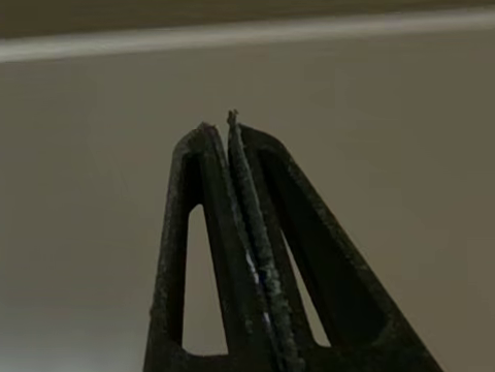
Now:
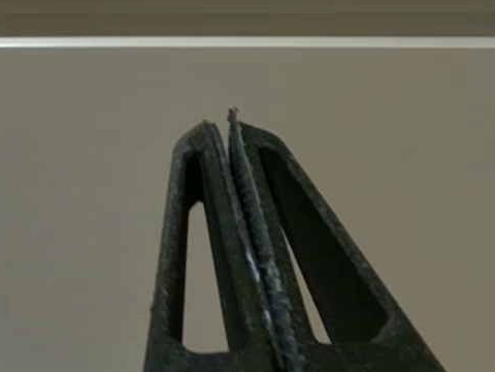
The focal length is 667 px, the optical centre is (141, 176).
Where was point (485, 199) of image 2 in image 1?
out of view
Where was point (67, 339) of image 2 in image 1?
[111, 290]
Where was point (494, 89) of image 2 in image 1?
out of view
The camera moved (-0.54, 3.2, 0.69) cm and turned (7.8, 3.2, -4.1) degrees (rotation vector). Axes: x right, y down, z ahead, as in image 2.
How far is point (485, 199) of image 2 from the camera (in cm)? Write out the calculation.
Same point in image 1: out of view, so can't triangulate
Depth: about 32.1 cm
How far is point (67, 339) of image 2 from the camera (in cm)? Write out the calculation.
Same point in image 1: (111, 290)
Lens distortion: small
Corrected for the turn = (111, 290) rotated by (-7.8, -3.2, 4.1) degrees = (60, 383)
Shift in y = 383 - 339 = 44 px
Pixels from centre = 383 - 176 = 207 px
Depth = (focal length * move down - pixels from centre * move ahead) / shift = (667 * 3.2 - 207 * 0.69) / 44 = (2134.4 - 142.83) / 44 = 1991.57 / 44 = 45.3 cm
